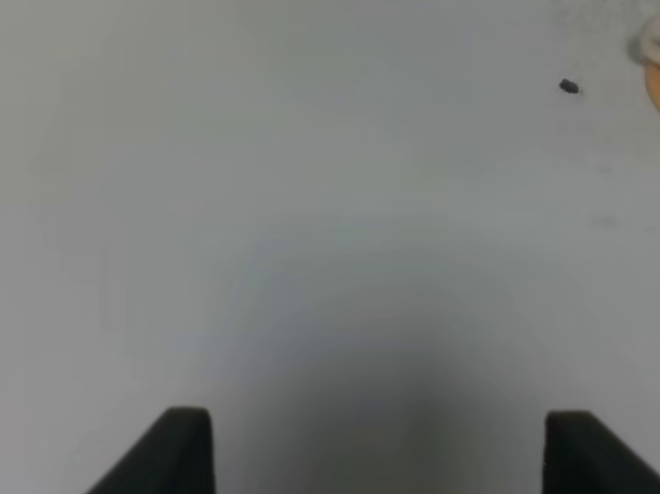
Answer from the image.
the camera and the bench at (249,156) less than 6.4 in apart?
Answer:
No
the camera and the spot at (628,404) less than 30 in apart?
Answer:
Yes
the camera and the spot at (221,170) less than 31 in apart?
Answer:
Yes
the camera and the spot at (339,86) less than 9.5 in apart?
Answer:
No
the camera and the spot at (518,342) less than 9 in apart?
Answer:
No
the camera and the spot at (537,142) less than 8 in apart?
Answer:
No
